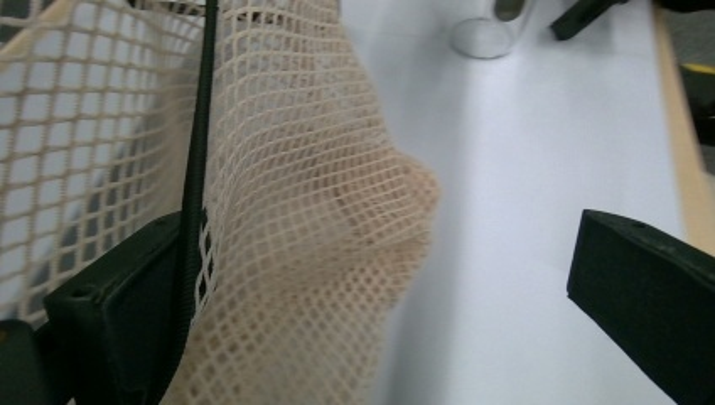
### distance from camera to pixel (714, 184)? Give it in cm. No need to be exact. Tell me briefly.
23 centimetres, roughly.

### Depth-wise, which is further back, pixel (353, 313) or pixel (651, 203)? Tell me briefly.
Pixel (651, 203), by depth.

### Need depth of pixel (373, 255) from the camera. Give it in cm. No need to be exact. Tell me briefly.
Pixel (373, 255) sits about 20 centimetres away.

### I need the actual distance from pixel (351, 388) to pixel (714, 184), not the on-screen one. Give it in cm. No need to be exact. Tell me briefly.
roughly 25 centimetres

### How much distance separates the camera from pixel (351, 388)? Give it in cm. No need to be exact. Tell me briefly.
About 17 centimetres from the camera.

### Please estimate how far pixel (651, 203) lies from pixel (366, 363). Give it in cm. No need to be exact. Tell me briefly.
Close to 19 centimetres.

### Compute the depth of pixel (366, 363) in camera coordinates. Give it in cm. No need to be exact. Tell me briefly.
About 18 centimetres.

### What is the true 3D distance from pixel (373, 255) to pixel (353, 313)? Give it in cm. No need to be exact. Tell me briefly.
Best guess: 3 centimetres.

